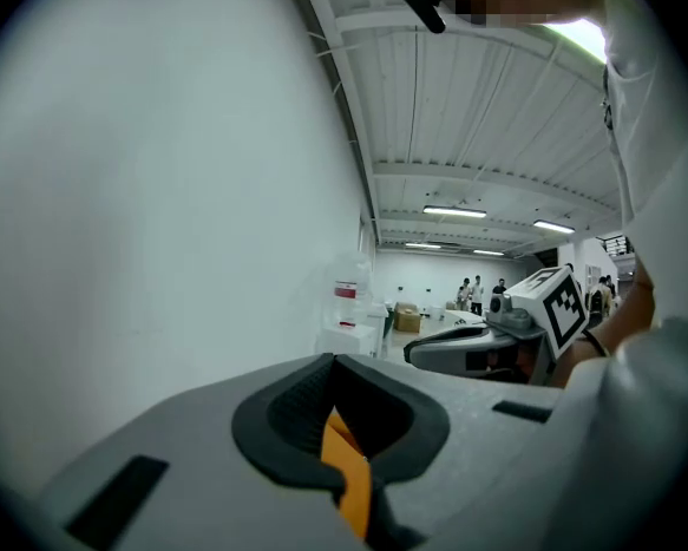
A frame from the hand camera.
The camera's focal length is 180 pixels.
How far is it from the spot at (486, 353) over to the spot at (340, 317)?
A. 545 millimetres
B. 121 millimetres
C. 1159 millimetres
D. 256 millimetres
C
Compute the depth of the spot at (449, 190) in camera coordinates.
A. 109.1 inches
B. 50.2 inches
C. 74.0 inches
A
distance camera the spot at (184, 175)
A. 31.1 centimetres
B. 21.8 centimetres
A
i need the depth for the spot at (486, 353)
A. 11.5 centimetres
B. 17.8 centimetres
A
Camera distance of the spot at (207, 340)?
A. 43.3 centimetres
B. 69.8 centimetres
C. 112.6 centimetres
A
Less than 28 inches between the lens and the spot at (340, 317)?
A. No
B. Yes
A
